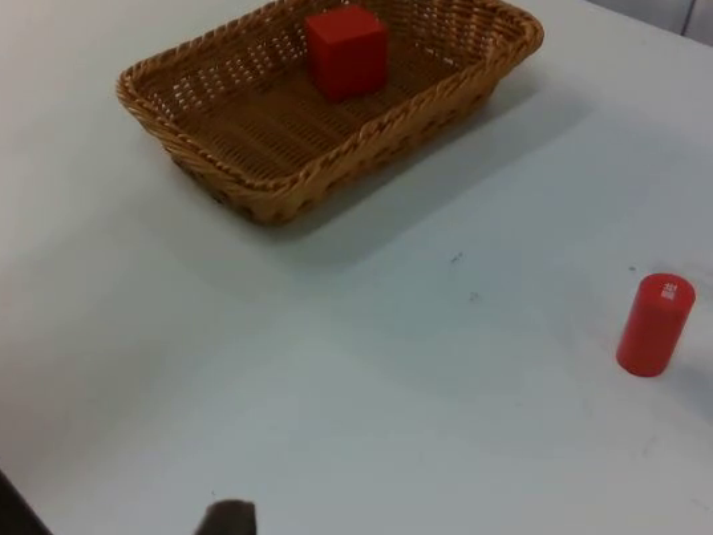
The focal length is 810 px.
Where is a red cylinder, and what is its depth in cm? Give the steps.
Location: (664, 300)
Opposite edges: (639, 374), (673, 275)
Size in pixels = √((673 - 639)² + (374 - 275)²) = 105 px
Actual size ≈ 6.2 cm
Distance = focal length · actual size / size in pixels = 810 · 6.2 / 105 = 47.8 cm
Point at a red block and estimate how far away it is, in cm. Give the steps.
Location: (345, 37)
Opposite edges: (308, 62), (387, 42)
Size in pixels = √((387 - 308)² + (62 - 42)²) = 81 px
Actual size ≈ 6.5 cm
Distance = focal length · actual size / size in pixels = 810 · 6.5 / 81 = 65.0 cm
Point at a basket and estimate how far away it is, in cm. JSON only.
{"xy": [230, 101], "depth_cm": 65.7}
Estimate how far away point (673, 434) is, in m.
0.45
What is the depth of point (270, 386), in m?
0.49
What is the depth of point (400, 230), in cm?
56.9
